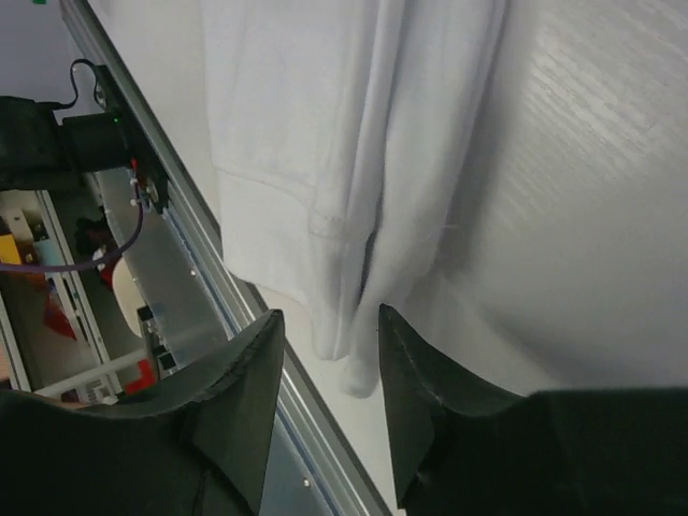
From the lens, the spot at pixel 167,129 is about 38.9 cm away.
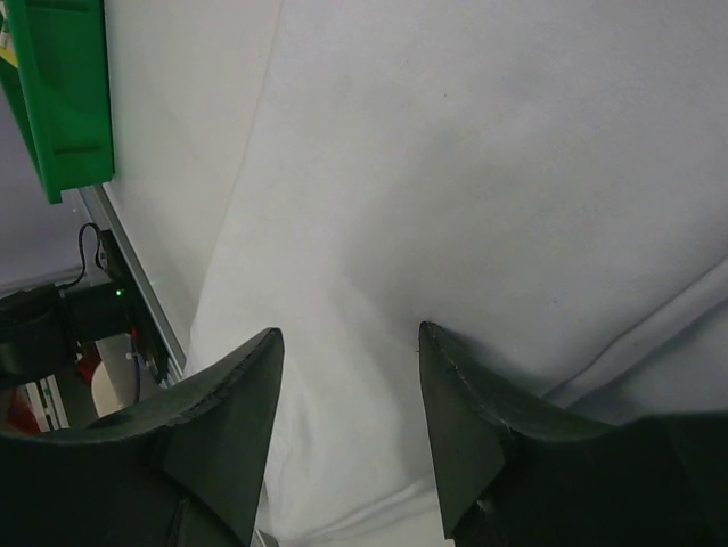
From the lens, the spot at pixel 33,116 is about 35.7 cm away.
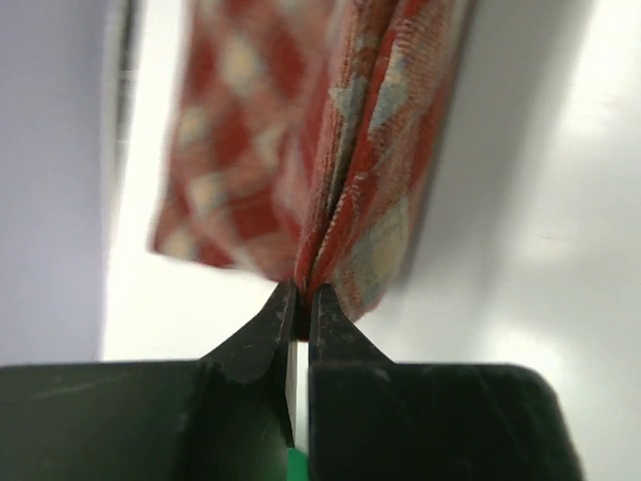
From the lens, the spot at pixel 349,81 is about 13.7 cm away.
